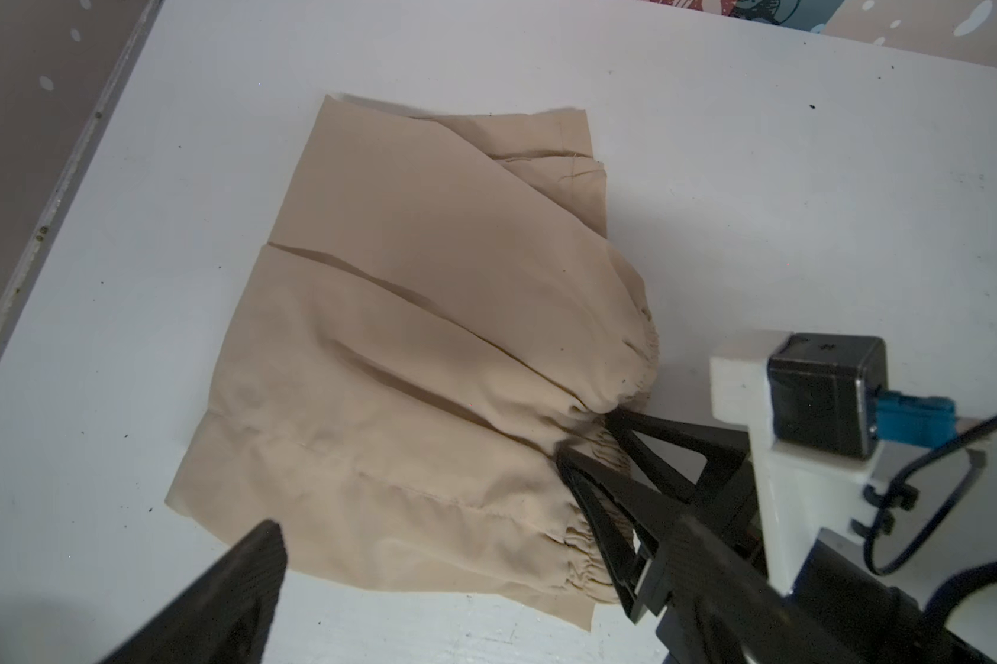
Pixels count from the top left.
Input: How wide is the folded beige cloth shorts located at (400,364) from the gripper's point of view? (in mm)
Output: 281 millimeters
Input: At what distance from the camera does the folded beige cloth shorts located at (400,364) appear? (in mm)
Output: 253 millimeters
